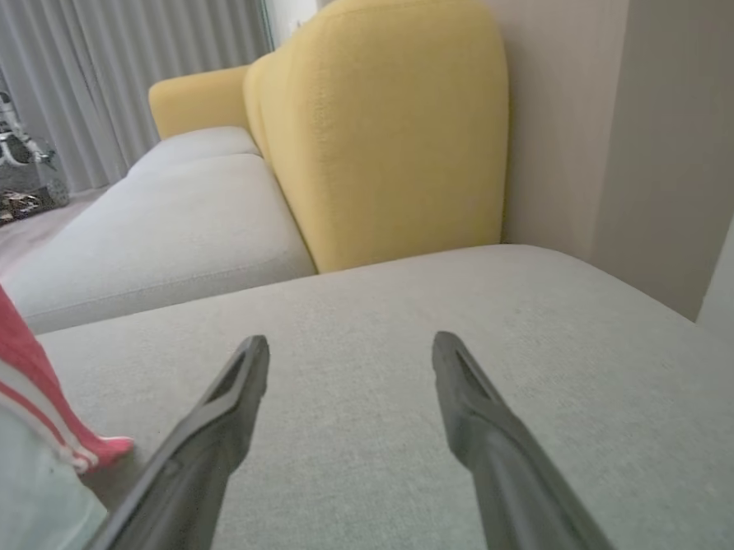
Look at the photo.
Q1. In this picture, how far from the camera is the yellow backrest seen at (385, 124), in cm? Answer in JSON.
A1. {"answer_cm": 56.7}

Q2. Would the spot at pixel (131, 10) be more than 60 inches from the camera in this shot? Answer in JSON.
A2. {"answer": true}

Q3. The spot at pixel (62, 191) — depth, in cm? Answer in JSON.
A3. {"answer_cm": 292.1}

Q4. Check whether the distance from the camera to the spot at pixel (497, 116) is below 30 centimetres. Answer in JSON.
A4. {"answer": false}

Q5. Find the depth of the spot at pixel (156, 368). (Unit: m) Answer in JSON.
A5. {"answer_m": 0.336}

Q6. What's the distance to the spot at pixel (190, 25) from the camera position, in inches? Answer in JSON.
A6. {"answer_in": 125.8}

